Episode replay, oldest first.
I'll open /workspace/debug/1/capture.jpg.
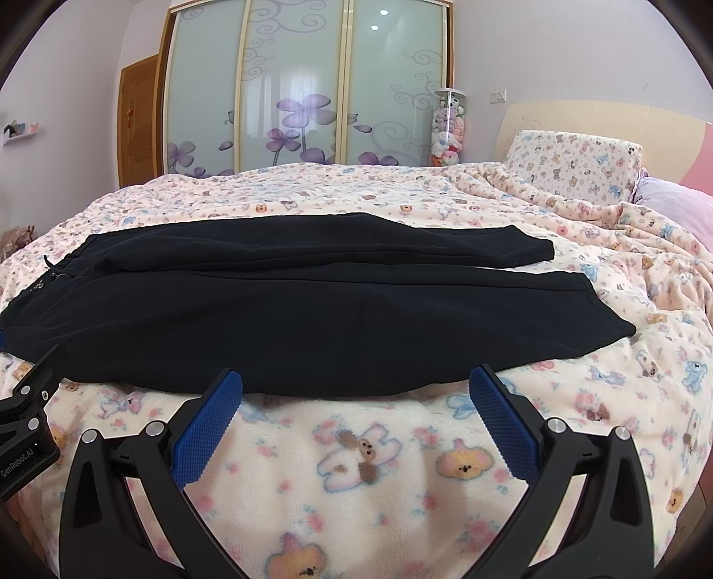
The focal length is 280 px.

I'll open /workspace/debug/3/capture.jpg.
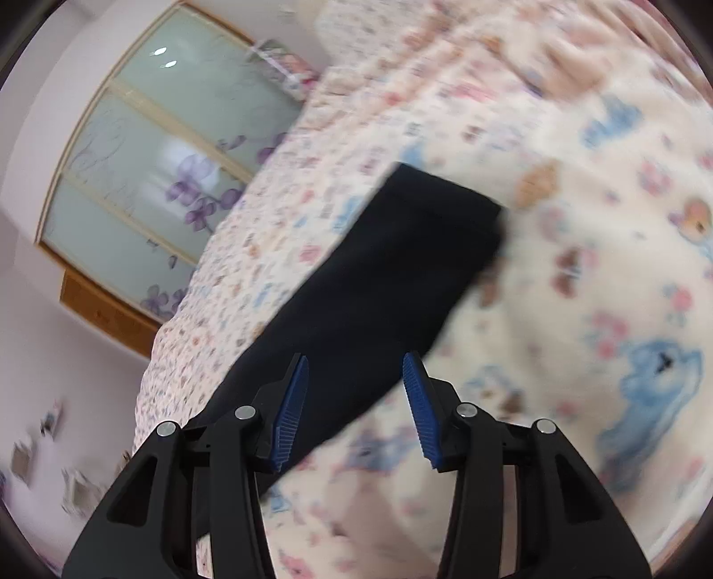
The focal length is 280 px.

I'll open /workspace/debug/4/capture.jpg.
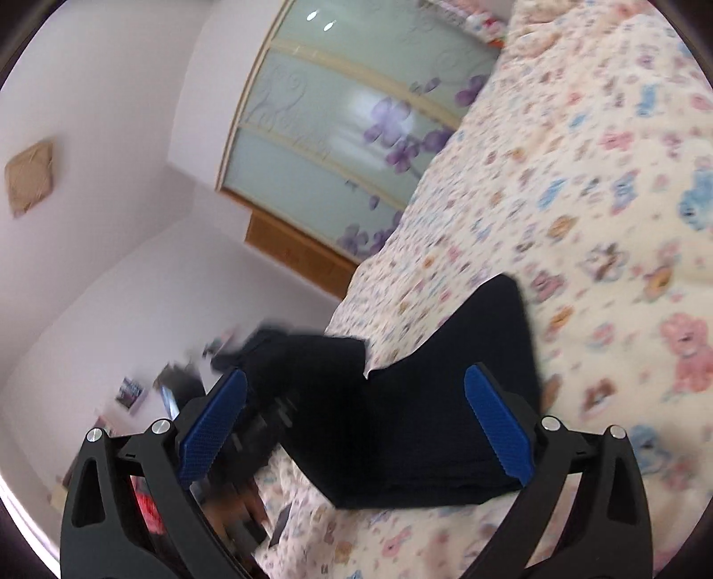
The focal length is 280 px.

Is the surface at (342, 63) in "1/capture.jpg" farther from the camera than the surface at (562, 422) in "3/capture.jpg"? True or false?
True
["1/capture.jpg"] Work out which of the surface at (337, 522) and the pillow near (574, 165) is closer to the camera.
surface at (337, 522)
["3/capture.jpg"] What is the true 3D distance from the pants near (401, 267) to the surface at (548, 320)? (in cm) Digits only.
10.4
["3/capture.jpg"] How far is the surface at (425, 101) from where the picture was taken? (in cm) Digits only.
28.6
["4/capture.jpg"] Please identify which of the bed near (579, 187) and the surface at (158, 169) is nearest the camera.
bed near (579, 187)
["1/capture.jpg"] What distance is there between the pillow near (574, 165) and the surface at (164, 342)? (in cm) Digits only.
111.0
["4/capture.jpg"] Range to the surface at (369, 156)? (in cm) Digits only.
208.4
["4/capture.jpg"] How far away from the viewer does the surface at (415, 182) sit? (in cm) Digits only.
211.4
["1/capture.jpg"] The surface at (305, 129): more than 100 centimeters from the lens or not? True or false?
True
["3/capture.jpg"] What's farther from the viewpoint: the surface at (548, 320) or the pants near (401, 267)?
pants near (401, 267)
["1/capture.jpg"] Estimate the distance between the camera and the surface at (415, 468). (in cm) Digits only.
10.8
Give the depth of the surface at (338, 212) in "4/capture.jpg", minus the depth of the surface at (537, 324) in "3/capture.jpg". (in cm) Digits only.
237.0
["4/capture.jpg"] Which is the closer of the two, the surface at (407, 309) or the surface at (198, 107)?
surface at (407, 309)
